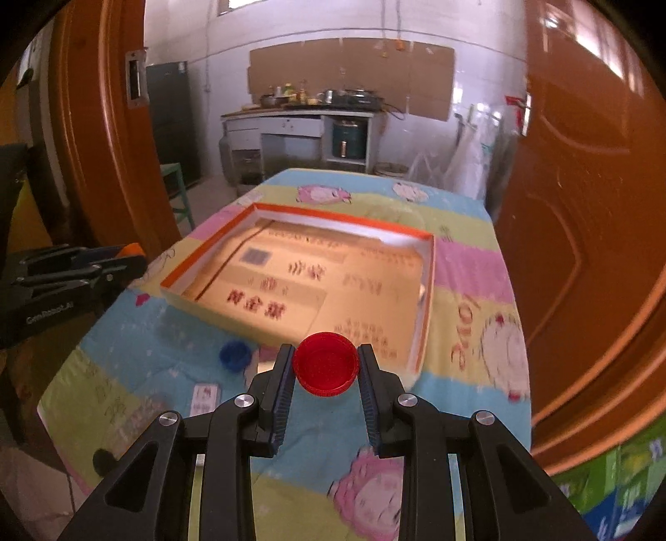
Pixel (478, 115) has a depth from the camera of 142.4 cm.
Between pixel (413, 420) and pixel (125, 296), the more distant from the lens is pixel (125, 296).
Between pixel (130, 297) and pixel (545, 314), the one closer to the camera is pixel (130, 297).
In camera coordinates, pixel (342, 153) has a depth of 167.1 cm.
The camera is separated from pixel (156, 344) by 23.9 cm.
